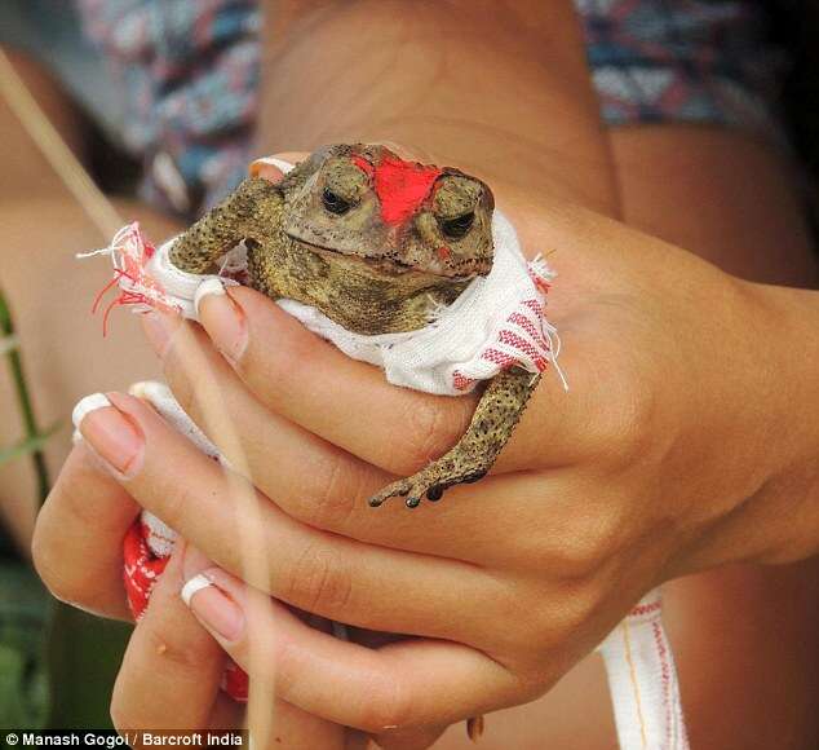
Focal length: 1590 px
Question: How far into the scene is the white cloth wrap at (446, 371), counting from the camera?
Answer: approximately 24.9 cm

